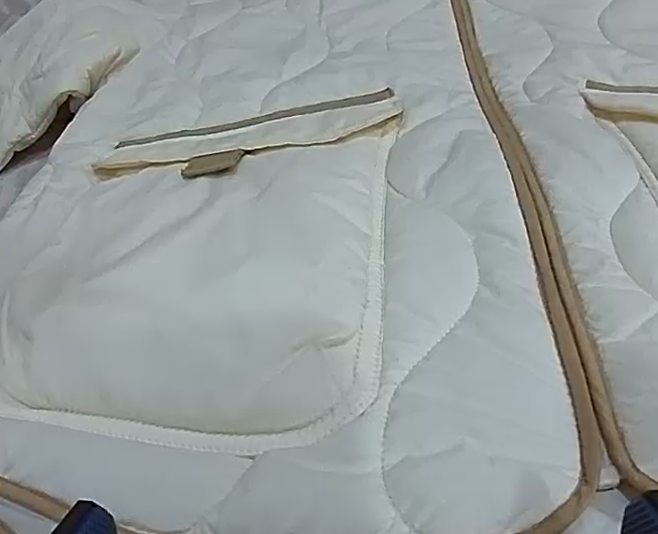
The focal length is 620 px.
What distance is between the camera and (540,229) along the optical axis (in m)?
0.234

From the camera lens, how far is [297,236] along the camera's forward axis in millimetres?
253

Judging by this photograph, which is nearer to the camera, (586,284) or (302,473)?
(302,473)

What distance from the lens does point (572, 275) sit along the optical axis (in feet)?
0.699

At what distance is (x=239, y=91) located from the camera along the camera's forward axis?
0.381m

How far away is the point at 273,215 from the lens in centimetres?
26.6

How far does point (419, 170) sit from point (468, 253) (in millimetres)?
61

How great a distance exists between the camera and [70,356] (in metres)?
0.228

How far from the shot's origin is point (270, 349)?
212 mm

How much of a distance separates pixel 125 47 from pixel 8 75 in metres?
0.130

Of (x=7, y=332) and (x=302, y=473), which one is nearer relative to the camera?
(x=302, y=473)

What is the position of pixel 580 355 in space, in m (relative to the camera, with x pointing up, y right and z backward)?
(-0.028, 0.081, -0.188)

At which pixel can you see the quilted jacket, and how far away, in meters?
(448, 229), 0.246 meters

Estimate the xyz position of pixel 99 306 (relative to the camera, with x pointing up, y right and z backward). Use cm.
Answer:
(-1.5, -9.3, -24.2)

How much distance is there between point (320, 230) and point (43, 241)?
149mm

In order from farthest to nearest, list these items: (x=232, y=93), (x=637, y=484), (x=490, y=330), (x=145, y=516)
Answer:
(x=232, y=93), (x=490, y=330), (x=145, y=516), (x=637, y=484)

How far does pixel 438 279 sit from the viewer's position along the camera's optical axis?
22.6 cm

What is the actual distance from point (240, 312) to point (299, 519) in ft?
0.273

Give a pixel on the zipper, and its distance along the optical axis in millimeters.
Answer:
[519, 188], 254 millimeters
